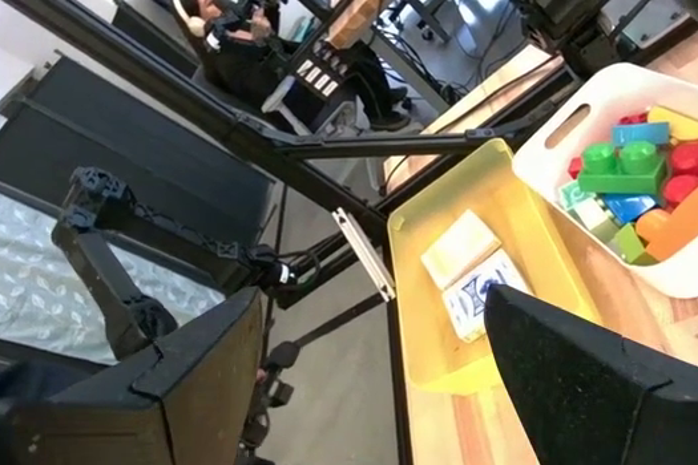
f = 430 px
**right or left: where does the red block seen at (x=692, y=158) have to go to get to the yellow tray seen at (x=416, y=225)?
a. right
b. left**
b. left

**Can you confirm whether the green block seen at (x=632, y=173) is narrower than 96 mm?
a. No
b. Yes**
b. Yes

**From the camera's view, to reach the yellow tray seen at (x=416, y=225), which way must the green block seen at (x=632, y=173) travel horizontally?
a. right
b. left**
b. left

**Thinking about the yellow tray seen at (x=416, y=225), would the green block seen at (x=632, y=173) need to go farther away from the camera or closer to the camera to end up in the same spot?
a. closer
b. farther**
b. farther

**Does sliding the red block seen at (x=692, y=158) across to the yellow tray seen at (x=416, y=225) bring it closer to the camera or take it farther from the camera?
a. farther
b. closer**
a. farther

